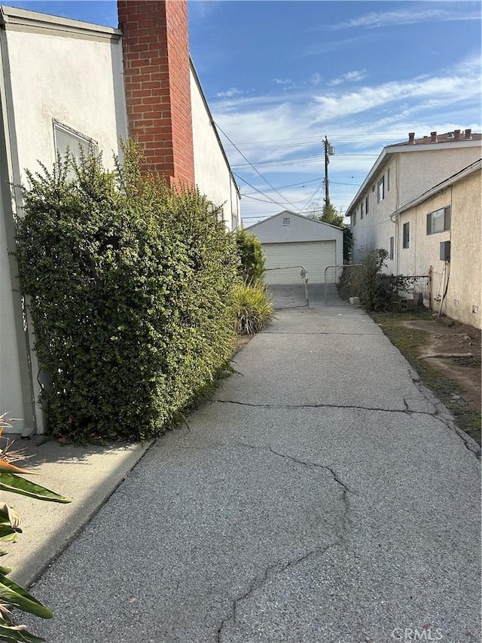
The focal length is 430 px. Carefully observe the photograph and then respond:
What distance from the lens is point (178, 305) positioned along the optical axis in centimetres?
393

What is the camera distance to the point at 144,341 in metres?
3.66

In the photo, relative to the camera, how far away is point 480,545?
252 centimetres

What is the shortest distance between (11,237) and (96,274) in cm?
88

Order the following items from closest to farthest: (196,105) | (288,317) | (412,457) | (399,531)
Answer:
1. (399,531)
2. (412,457)
3. (196,105)
4. (288,317)

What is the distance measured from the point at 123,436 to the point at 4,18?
12.2 ft

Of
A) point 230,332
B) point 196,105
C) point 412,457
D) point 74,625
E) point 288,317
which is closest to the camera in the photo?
point 74,625

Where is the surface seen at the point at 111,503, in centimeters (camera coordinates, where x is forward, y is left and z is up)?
(303, 91, -128)

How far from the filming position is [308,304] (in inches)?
567

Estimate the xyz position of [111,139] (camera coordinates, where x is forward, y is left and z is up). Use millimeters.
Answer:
(5492, 1653, 2319)

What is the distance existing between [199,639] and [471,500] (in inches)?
81.8

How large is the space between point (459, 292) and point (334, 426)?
716 cm

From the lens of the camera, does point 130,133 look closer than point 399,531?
No

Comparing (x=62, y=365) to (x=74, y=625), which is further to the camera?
(x=62, y=365)

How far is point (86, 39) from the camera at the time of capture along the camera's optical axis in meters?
4.95

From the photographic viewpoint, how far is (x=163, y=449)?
3.87 meters

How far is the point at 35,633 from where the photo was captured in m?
1.98

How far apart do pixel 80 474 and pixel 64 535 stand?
0.78 m

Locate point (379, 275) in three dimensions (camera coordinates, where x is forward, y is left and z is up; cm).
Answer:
(1374, -442, 146)

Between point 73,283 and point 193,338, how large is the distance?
1.23 meters

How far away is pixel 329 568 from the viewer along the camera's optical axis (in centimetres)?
235

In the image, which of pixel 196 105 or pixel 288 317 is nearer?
pixel 196 105

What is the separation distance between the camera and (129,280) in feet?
11.7
